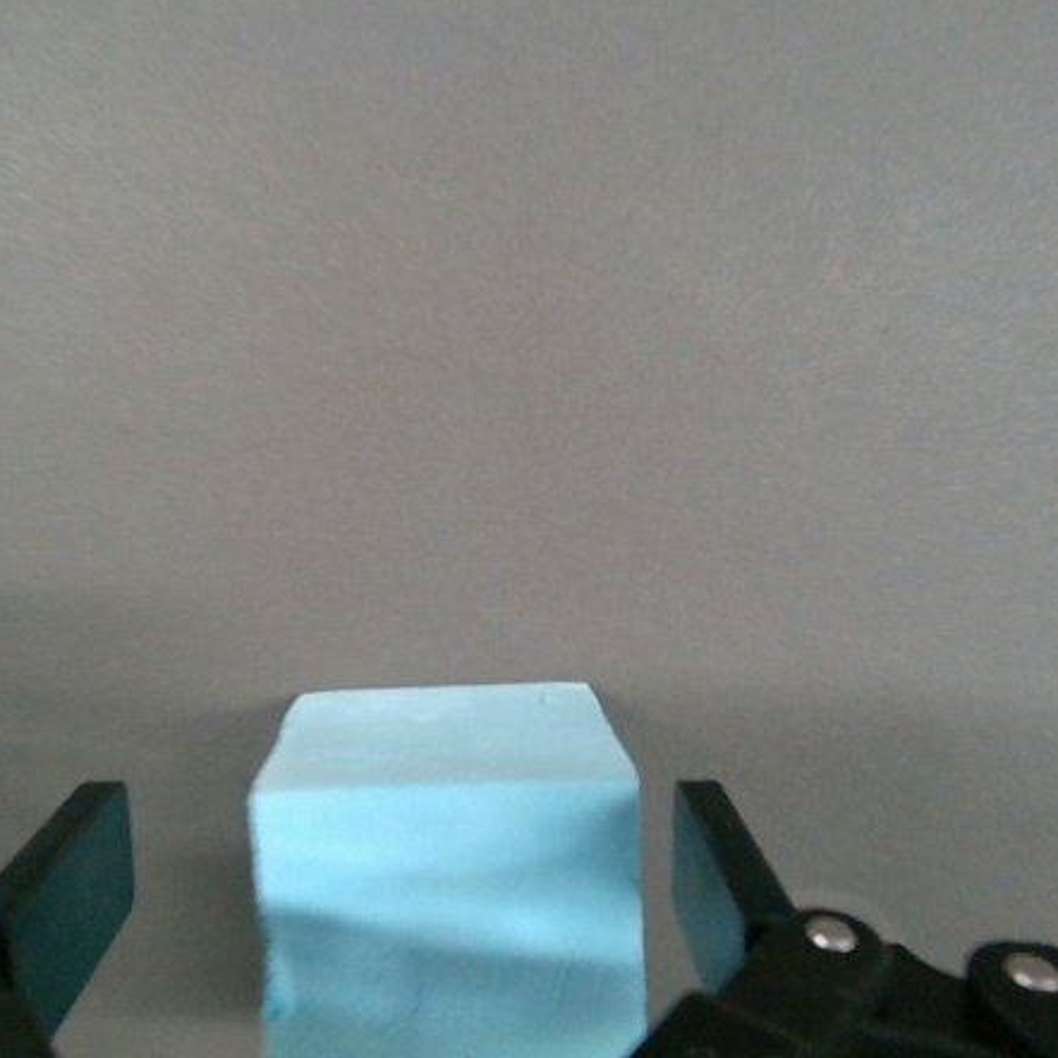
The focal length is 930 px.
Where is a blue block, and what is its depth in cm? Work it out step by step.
Location: (446, 831)
Opposite edges: (257, 882), (637, 868)
Size in the image = sqrt((637 - 257)^2 + (882 - 868)^2) = 380 px
Real size ≈ 6.2 cm
Depth = focal length * real size / size in the image = 930 * 6.2 / 380 = 15.2 cm
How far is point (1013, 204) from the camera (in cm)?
20.2
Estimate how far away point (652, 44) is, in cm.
19.6
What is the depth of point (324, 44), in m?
0.192
